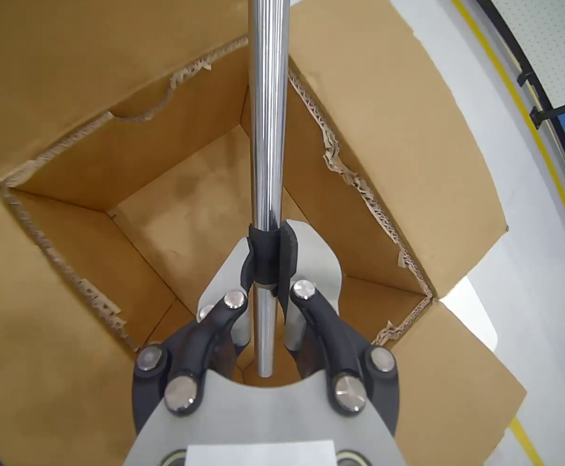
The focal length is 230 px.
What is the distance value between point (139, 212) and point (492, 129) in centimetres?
205.4

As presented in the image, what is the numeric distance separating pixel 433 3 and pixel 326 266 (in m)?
2.12

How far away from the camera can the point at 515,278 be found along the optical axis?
1.49 metres

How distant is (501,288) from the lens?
144.6 cm

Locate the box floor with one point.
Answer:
[179, 204]

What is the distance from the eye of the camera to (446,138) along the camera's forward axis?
22.6 centimetres

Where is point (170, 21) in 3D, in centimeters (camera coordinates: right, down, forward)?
(-7.4, -13.9, 13.4)

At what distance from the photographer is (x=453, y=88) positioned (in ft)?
4.35

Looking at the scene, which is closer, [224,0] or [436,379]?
[224,0]

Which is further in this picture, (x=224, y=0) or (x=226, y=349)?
(x=224, y=0)

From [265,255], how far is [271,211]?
0.92 inches

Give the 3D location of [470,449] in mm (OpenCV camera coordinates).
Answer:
(179, 206, 201)

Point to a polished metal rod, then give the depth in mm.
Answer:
(266, 121), 90 mm

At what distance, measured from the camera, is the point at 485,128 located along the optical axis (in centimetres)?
140.4

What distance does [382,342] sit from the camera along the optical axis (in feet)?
0.74

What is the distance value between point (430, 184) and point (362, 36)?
0.15 metres

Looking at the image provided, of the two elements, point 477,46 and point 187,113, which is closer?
point 187,113

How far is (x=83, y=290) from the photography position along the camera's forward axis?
0.15 meters

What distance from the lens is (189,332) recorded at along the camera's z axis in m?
0.07
